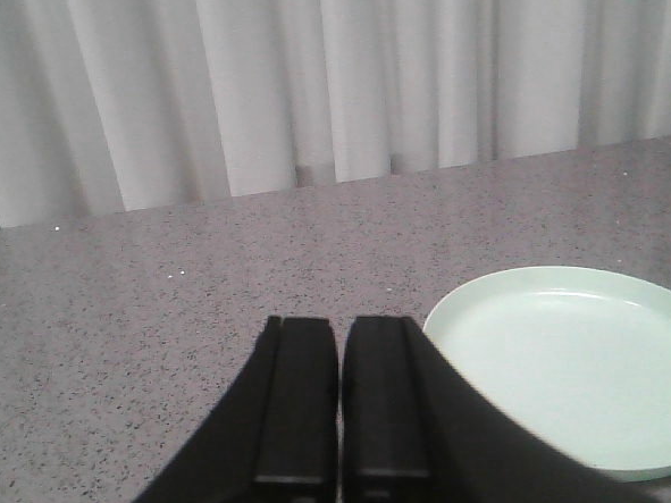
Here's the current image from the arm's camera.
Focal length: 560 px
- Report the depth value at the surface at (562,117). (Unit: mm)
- Roughly 673 millimeters.
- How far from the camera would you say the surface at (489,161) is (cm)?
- Approximately 69.5 centimeters.
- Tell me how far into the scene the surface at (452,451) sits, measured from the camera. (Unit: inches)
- It's 2.8 inches away.
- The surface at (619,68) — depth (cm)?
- The surface at (619,68) sits about 67.8 centimeters away.
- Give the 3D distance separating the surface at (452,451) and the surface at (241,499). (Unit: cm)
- About 2.6 centimeters, straight-line.
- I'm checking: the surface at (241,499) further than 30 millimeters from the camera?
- yep
